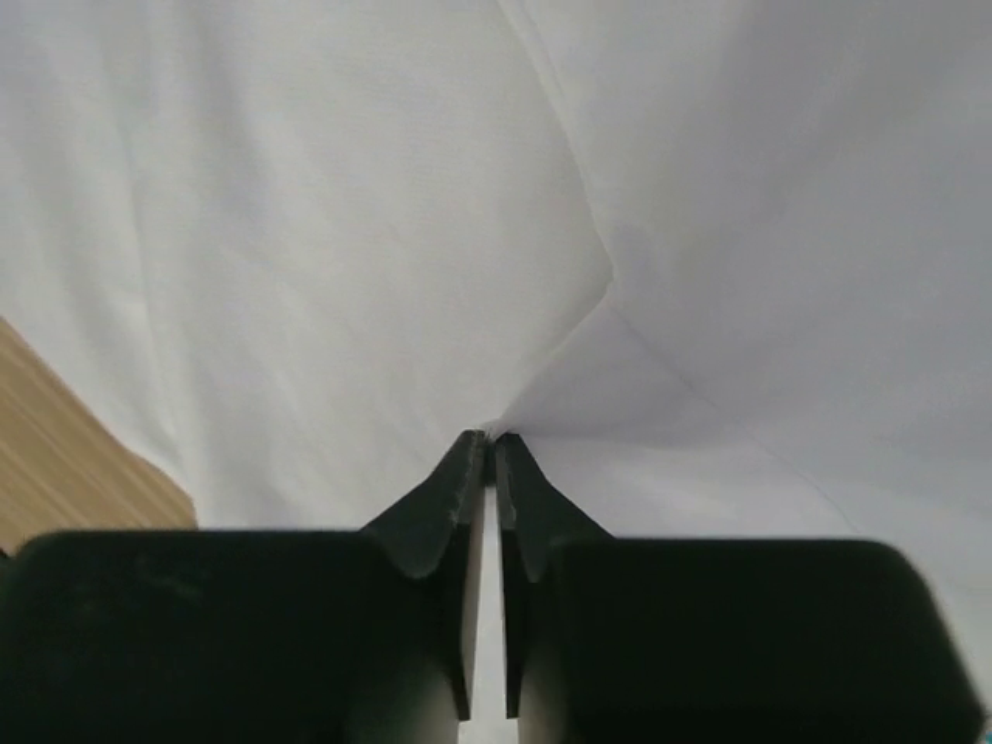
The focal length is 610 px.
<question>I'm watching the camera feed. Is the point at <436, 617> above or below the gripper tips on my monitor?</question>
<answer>below</answer>
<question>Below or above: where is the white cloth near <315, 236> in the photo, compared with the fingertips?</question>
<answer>above</answer>
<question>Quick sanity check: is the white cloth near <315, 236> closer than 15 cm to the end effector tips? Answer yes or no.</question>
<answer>yes</answer>
